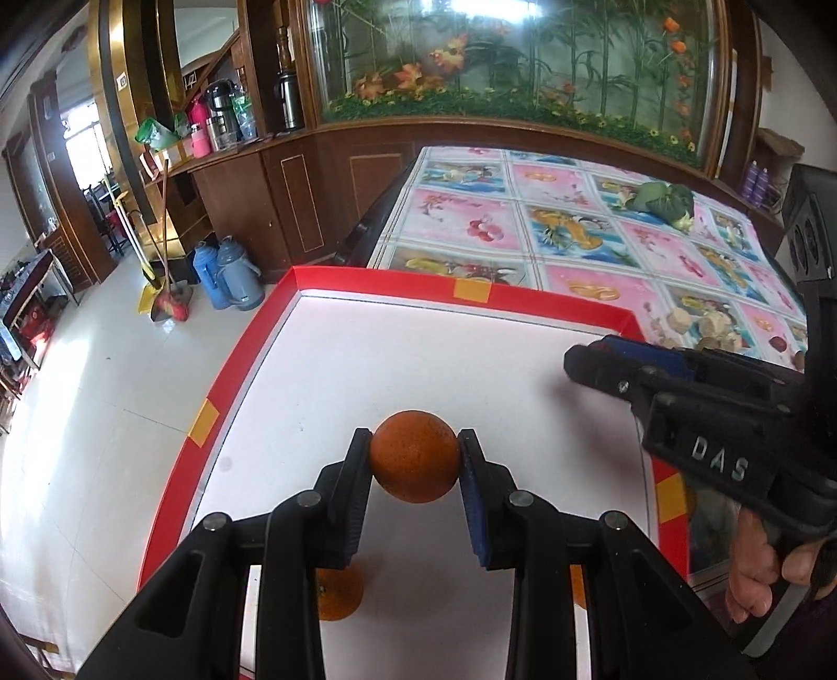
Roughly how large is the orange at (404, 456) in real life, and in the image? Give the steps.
Physical span ≈ 3.0 cm
Endpoints: (370, 456), (459, 456)
Span in the image = 459 - 370 = 89 px
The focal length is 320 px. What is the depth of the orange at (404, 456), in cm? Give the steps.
Depth = focal length * physical span / span in the image = 320 * 3.0 / 89 = 10.8 cm
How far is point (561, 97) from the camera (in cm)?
86.8
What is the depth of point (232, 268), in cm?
125.9
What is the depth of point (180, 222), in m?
1.382
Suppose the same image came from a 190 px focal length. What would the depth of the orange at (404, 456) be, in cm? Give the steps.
Depth = focal length * physical span / span in the image = 190 * 3.0 / 89 = 6.4 cm
